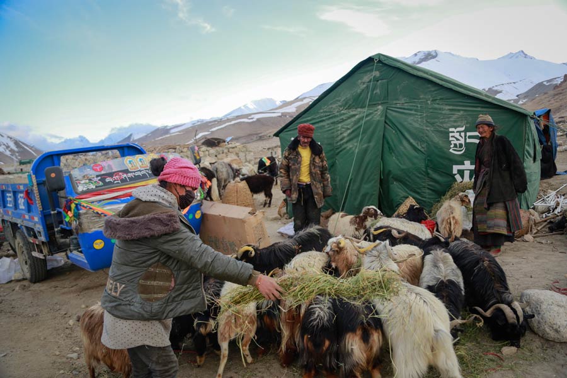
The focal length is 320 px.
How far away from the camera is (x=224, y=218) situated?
5453 mm

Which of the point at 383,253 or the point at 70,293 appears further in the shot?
the point at 70,293

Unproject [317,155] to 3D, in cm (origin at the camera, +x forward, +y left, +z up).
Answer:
(574, -61, 60)

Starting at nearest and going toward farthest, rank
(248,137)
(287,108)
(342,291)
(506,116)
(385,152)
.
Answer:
(342,291)
(506,116)
(385,152)
(248,137)
(287,108)

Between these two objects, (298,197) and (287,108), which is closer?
(298,197)

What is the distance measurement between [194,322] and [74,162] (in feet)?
93.9

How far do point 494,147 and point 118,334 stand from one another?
5244mm

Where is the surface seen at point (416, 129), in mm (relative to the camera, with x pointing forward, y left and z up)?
(6820, -2835, 1267)

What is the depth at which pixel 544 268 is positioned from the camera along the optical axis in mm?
4660

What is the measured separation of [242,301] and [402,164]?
5.39 m

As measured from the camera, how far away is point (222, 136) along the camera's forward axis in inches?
1908

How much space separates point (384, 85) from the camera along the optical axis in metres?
7.12

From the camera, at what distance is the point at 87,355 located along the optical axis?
3000 mm

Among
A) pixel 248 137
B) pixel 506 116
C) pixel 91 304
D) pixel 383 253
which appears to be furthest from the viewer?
pixel 248 137

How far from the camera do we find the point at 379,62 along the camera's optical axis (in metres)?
7.08

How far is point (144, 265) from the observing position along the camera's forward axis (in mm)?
2023

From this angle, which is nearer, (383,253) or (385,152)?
(383,253)

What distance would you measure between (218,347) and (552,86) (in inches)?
2811

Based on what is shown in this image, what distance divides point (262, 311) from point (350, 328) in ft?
3.19

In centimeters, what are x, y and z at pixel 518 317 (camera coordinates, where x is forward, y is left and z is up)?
(309, -226, -123)

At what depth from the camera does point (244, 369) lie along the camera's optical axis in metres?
3.15

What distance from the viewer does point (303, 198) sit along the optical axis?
5.98 metres

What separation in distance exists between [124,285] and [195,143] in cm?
2991
